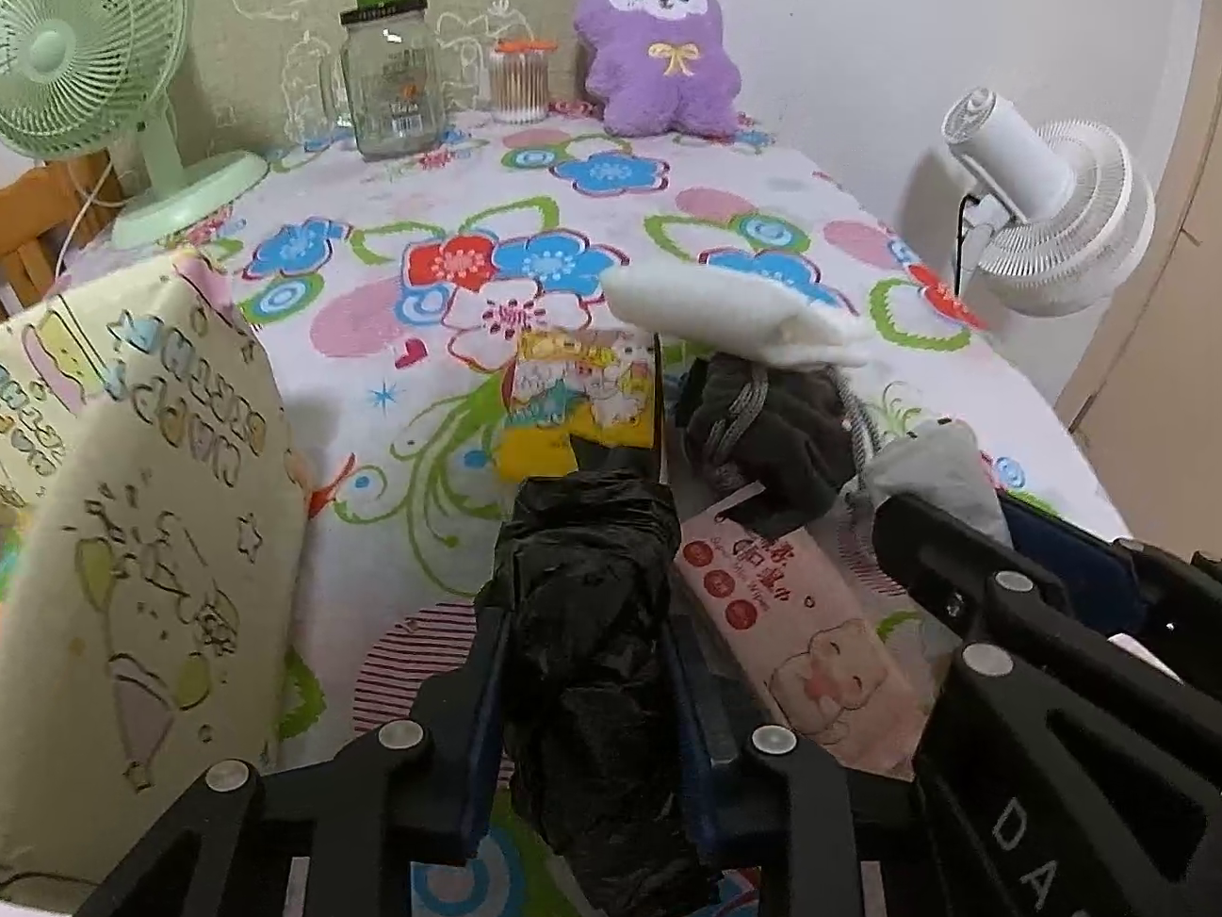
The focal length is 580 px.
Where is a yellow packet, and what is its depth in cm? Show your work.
Location: (576, 404)
Edges: (505, 405), (655, 405)
Apparent size = 655 - 505 = 150 px
Real size ≈ 4.8 cm
Distance = focal length * real size / apparent size = 580 * 4.8 / 150 = 18.6 cm
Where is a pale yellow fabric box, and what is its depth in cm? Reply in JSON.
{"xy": [105, 527], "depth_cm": 7.7}
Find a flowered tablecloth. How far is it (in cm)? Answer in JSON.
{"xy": [406, 480], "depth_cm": 19.7}
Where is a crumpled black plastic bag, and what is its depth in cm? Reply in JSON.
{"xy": [590, 668], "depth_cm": 10.1}
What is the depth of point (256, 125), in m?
0.475
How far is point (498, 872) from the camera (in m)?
0.118
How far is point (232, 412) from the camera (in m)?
0.132
